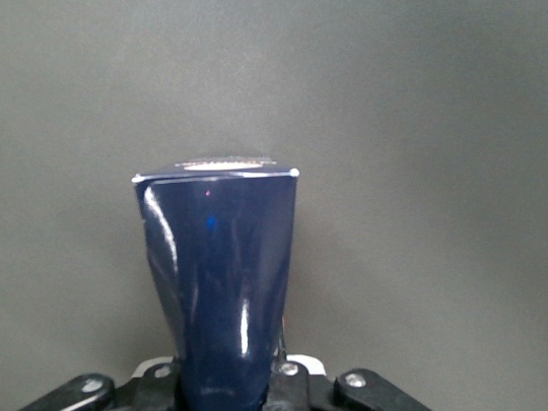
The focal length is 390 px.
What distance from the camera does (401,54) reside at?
23.6 centimetres

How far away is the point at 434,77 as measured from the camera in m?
0.239

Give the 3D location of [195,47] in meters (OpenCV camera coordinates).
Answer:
(-0.045, -0.091, 0.224)

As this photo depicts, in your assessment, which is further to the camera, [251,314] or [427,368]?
[427,368]

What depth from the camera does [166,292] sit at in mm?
105

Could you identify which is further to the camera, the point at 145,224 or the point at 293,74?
the point at 293,74

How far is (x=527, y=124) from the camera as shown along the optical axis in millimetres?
249

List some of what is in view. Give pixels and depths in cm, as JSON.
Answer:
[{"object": "bare dark table", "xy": [439, 111], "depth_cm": 24.2}, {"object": "dark-blue carton", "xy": [222, 293], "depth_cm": 10.2}]

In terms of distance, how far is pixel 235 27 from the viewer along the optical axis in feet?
0.737

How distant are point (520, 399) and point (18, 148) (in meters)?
0.357

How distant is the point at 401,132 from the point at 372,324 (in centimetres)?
12.2

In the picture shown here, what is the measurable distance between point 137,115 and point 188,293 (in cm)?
15.4

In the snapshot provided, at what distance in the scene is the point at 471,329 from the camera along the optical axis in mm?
261

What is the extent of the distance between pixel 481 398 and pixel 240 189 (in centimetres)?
25.9

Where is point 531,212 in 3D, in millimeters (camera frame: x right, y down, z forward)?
(164, 5, 255)

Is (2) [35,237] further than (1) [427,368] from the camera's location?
No

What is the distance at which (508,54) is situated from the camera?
24.3cm

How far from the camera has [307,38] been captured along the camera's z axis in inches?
9.03
